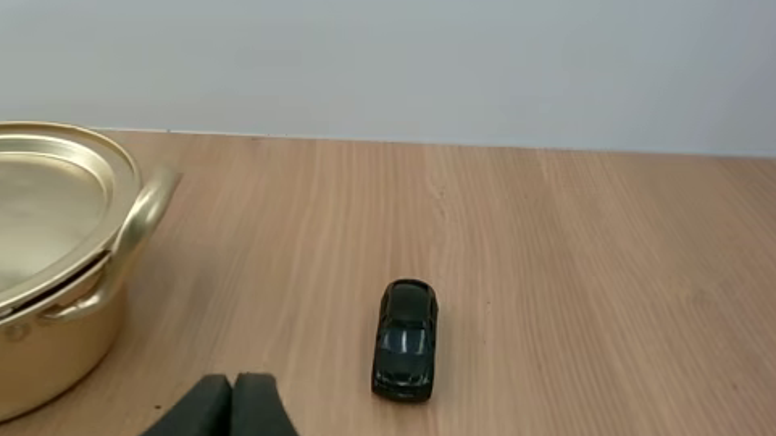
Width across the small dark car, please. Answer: Something like 26 millimetres.
